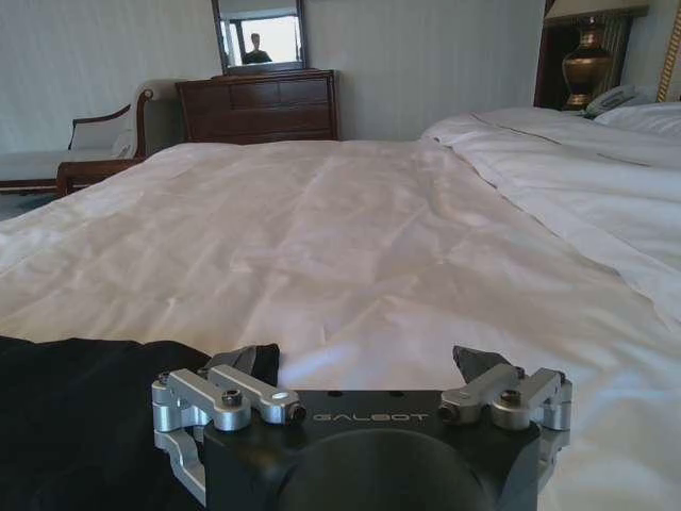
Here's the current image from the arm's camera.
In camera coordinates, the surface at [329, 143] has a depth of 1.58 m.
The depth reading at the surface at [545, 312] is 0.42 m.
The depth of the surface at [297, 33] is 3.18 m.
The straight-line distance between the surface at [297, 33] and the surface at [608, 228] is 3.24 m.
